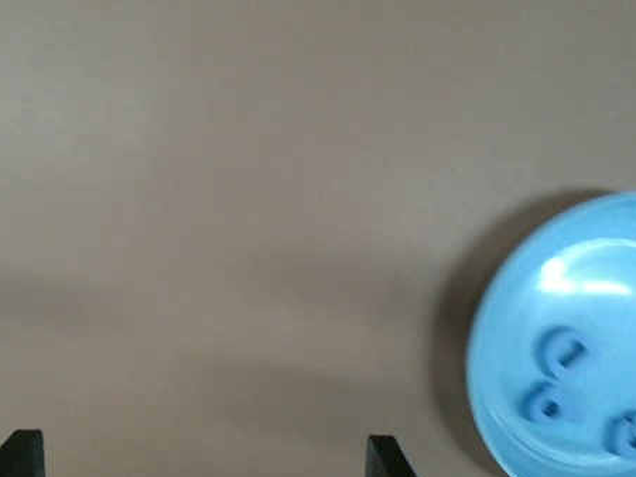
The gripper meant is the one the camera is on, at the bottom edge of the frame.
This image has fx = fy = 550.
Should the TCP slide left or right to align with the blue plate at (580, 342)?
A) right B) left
A
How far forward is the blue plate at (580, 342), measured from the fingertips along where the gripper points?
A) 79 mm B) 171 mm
B
